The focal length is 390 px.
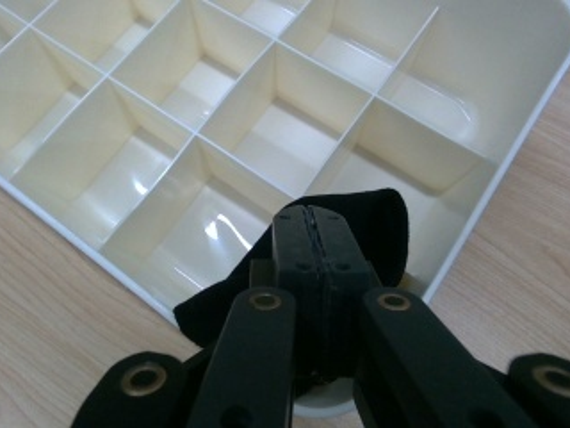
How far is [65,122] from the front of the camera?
17.7 cm

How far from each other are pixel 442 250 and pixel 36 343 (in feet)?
0.669

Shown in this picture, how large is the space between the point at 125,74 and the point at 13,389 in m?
0.172

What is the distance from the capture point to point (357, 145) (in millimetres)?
224

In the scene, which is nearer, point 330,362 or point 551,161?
point 330,362

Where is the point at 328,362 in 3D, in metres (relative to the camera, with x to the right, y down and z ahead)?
(0.009, 0.031, 0.080)

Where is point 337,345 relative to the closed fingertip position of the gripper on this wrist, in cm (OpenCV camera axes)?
(0.6, 2.1, -3.3)

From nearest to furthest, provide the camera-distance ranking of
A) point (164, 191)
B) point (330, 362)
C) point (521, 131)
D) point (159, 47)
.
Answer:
point (330, 362), point (521, 131), point (164, 191), point (159, 47)

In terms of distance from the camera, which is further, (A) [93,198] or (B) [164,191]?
(A) [93,198]

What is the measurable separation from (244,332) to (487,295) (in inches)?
7.05

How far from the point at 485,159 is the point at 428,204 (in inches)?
1.88

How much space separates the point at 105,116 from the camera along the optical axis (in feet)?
0.653

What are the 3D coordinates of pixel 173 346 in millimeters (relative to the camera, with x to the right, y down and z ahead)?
(-57, 68, 197)

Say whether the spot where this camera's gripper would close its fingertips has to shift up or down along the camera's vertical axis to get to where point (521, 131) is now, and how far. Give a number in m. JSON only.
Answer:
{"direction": "up", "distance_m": 0.037}

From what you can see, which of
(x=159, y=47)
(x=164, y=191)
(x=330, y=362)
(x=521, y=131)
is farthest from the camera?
(x=159, y=47)

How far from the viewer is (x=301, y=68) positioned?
19.8cm

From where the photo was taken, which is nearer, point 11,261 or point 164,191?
point 164,191

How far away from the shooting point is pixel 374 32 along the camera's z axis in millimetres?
238

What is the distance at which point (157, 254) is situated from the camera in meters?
0.207

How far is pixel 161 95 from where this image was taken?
9.06 inches

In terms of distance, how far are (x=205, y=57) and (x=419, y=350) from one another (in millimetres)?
231

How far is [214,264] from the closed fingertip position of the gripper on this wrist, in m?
0.105

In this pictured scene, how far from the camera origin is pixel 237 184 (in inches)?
8.09

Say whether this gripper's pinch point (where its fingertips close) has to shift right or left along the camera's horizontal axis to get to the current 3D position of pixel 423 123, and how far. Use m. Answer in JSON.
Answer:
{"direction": "right", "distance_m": 0.058}

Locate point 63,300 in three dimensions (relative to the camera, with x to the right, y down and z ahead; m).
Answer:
(-0.120, 0.047, 0.205)

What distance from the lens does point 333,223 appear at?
102 millimetres

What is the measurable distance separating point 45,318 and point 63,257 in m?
0.033
